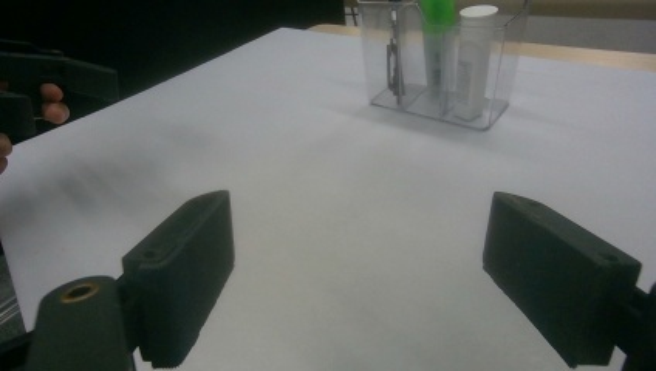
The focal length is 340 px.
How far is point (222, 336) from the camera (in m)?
0.19
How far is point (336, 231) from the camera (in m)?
0.23
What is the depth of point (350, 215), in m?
0.24
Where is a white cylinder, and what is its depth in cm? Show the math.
Position in the image: (477, 25)
Endpoints: (458, 61), (487, 63)
Span in the image = √((487 − 458)² + (63 − 61)²) = 29 px
Physical span ≈ 2.2 cm
Distance from the camera = focal length × physical span / span in the image = 340 × 2.2 / 29 = 25.8 cm
